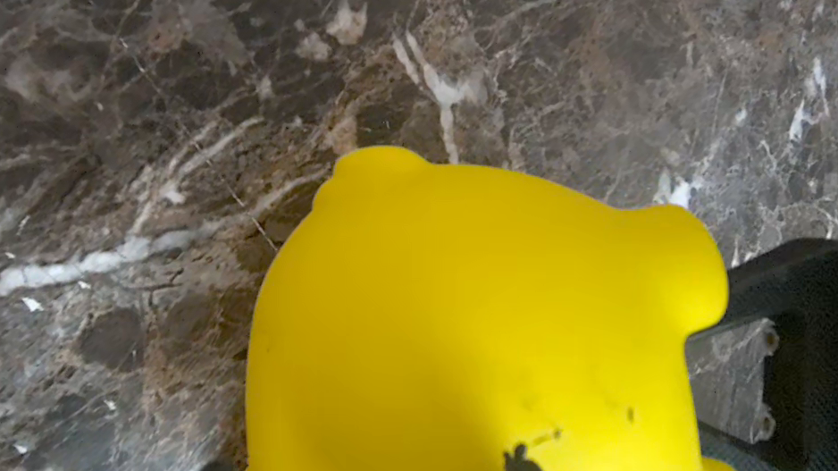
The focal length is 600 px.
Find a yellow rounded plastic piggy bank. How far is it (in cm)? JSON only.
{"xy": [478, 311], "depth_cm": 10.5}
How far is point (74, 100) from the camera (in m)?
0.160
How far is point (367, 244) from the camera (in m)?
0.119
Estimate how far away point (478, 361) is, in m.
0.102
